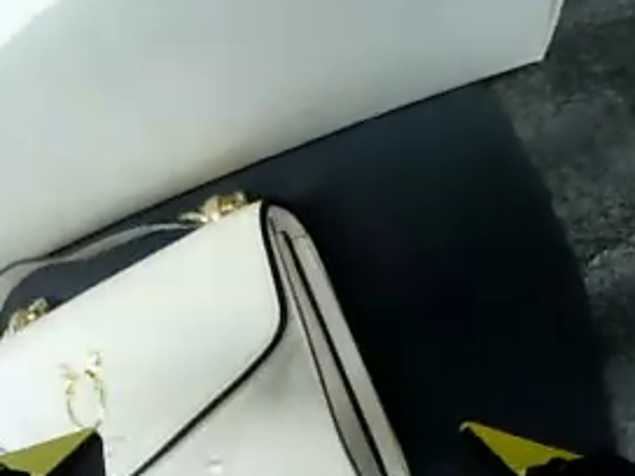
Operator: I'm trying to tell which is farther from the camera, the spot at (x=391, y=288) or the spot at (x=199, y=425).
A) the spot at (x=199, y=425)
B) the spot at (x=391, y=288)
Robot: B
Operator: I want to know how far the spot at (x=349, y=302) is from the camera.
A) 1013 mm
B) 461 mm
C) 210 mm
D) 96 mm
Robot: C
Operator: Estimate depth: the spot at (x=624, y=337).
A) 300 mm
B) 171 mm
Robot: B
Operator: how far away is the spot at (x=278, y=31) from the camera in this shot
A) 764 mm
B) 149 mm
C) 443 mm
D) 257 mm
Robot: B
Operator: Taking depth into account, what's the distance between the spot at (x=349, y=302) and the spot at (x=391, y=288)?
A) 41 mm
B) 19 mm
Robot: B
